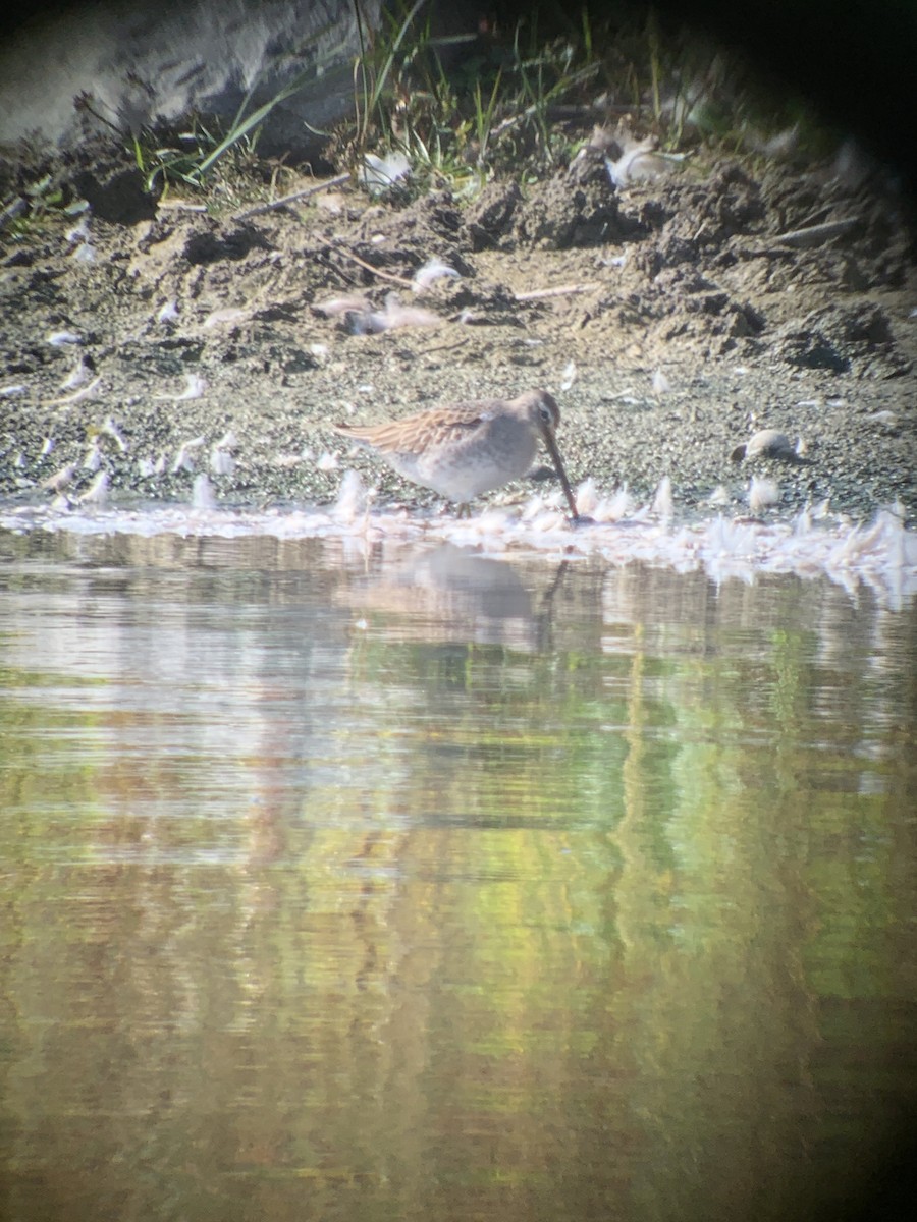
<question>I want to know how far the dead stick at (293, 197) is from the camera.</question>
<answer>236.4 cm</answer>
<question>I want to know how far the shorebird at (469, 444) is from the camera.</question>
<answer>189.2 cm</answer>
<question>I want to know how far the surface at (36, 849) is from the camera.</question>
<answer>113.4 cm</answer>
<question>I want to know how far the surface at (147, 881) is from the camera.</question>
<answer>111.5 cm</answer>
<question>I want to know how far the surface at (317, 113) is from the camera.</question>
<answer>235.7 cm</answer>
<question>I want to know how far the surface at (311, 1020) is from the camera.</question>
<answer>104.6 cm</answer>
